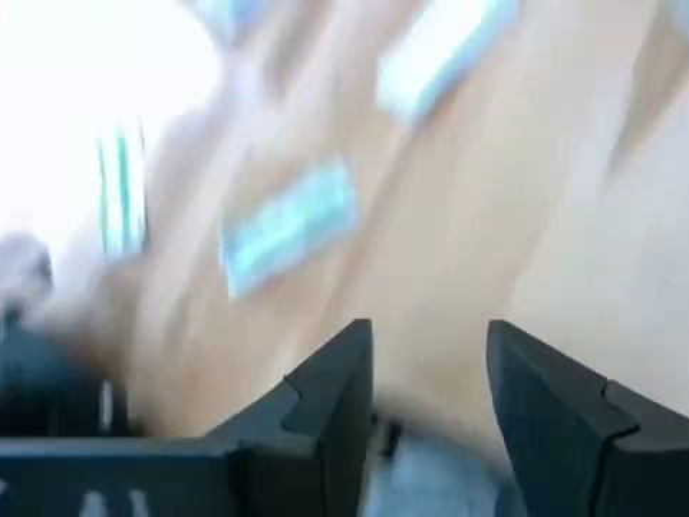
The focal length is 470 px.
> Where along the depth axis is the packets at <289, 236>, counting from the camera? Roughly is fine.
27 cm
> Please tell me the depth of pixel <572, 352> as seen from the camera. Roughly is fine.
20 cm
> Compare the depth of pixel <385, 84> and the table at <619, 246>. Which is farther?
pixel <385, 84>
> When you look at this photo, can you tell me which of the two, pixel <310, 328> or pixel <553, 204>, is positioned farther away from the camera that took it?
pixel <310, 328>
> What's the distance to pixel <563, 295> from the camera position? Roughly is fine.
21 cm
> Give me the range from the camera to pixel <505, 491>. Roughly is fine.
20 cm
